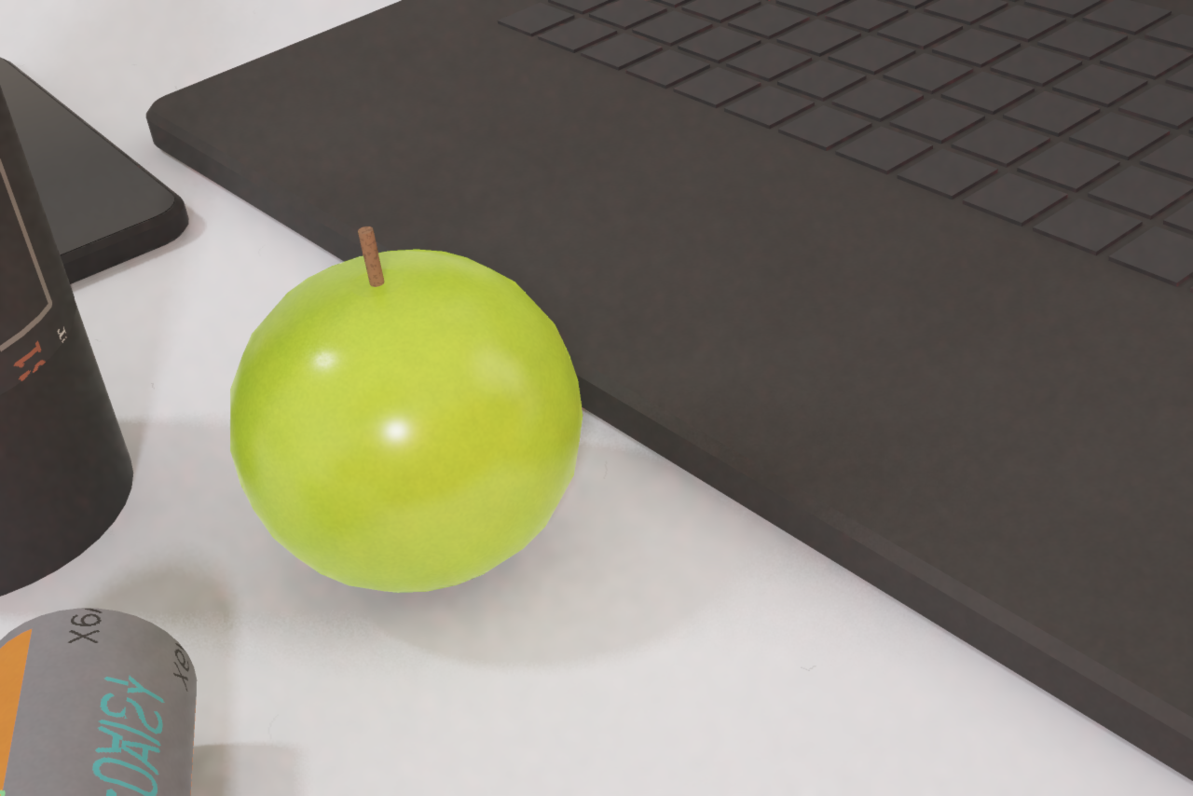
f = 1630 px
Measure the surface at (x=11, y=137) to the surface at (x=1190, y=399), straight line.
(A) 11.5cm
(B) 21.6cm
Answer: (B)
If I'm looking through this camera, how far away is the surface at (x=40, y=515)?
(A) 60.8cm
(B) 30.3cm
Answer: (B)
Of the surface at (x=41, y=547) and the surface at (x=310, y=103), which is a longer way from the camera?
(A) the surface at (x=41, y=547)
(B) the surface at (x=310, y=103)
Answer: (B)
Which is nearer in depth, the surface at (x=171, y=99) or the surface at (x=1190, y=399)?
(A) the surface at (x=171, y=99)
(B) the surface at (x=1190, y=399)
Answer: (B)
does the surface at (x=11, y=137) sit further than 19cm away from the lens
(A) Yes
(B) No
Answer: (A)
